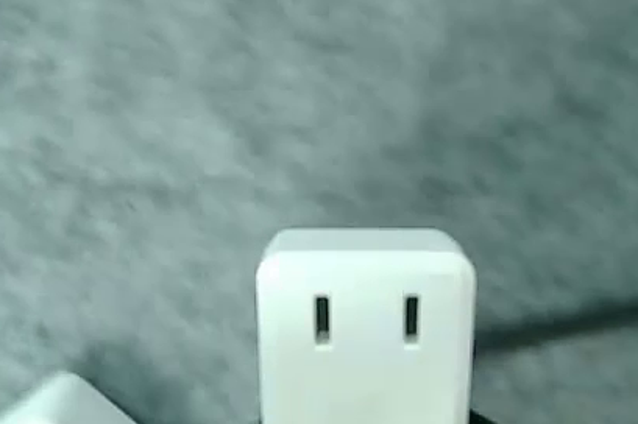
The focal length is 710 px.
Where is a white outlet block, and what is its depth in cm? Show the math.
Pixel: (365, 393)
Endpoints: (261, 406), (468, 406)
Size in the image = 468 − 261 = 207 px
Real size ≈ 3.1 cm
Depth = focal length × real size ÷ size in the image = 710 × 3.1 ÷ 207 = 10.6 cm
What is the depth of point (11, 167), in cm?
13.6
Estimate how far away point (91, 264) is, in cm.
14.6
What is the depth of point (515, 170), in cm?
13.8
